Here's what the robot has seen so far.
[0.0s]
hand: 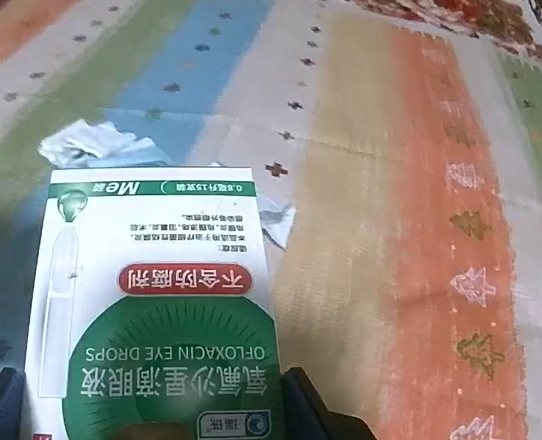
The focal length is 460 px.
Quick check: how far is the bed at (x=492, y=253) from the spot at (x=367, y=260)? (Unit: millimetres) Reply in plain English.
Around 130 mm, point to point.

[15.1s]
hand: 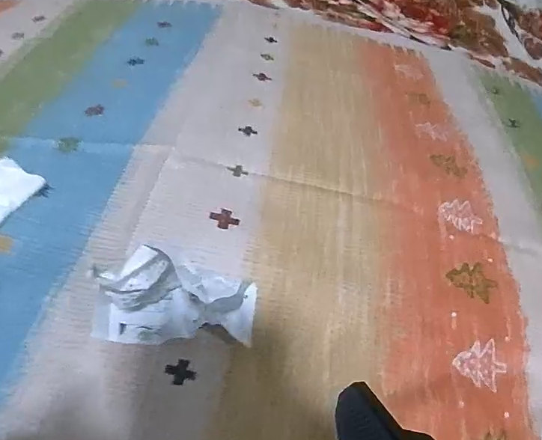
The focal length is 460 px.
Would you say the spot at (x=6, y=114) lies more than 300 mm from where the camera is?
yep

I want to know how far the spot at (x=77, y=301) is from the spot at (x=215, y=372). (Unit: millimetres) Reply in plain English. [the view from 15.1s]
Best guess: 91 mm.

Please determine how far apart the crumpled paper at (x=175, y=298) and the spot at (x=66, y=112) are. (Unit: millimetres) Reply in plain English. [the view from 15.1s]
About 241 mm.

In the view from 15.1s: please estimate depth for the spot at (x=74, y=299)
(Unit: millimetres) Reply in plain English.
Approximately 247 mm.

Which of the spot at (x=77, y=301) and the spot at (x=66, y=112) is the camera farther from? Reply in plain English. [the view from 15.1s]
The spot at (x=66, y=112) is further.

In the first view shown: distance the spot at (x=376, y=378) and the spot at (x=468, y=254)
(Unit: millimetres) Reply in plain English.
Around 158 mm, point to point.

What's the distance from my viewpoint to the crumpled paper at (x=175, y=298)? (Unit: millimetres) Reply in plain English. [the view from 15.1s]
Around 255 mm.

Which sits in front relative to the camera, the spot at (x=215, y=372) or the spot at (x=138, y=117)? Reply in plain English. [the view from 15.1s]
The spot at (x=215, y=372) is nearer.

